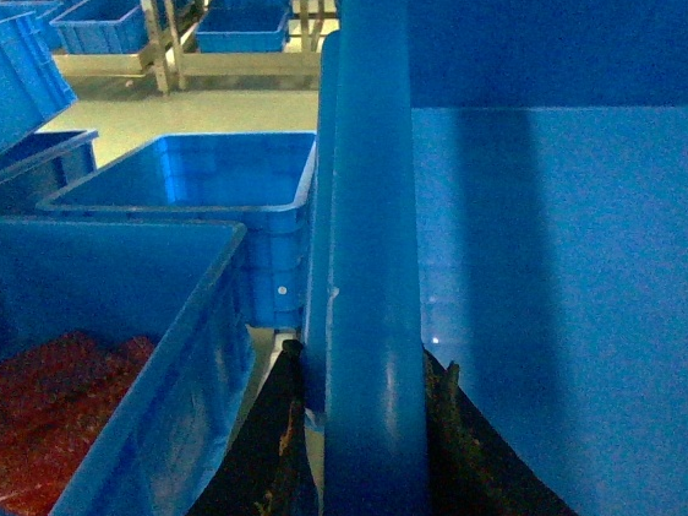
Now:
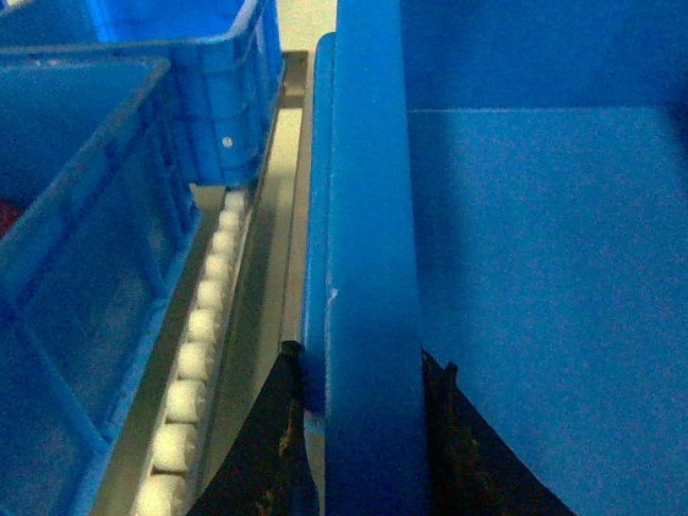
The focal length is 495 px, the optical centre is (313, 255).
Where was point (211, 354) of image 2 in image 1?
hidden
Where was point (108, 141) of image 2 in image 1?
[202, 300]
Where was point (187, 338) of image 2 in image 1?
hidden
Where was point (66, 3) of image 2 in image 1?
[147, 160]
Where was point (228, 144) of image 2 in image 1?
[282, 292]
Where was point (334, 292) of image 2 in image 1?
moved
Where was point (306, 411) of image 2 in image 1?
on the gripper
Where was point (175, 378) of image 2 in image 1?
hidden
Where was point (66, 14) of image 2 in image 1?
[146, 169]
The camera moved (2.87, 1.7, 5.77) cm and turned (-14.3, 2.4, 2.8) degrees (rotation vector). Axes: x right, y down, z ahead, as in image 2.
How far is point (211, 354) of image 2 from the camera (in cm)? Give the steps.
Same point in image 1: hidden, so can't triangulate
Estimated depth ~ 38.8 cm
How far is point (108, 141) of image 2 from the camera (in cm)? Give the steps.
Same point in image 1: (202, 300)
Lens distortion: small
Without the rotation = (202, 300) rotated by (14.3, -2.4, -2.8) degrees = (178, 182)
Disparity in x = 178 - 108 = 70 px
Pixels from centre = 178 - 313 = -135 px
Depth = (focal length * move right - pixels from centre * move ahead) / disparity = (495 * 2.87 - (-135) * 5.77) / 70 = (1420.65 - (-778.95)) / 70 = 2199.6 / 70 = 31.4 cm
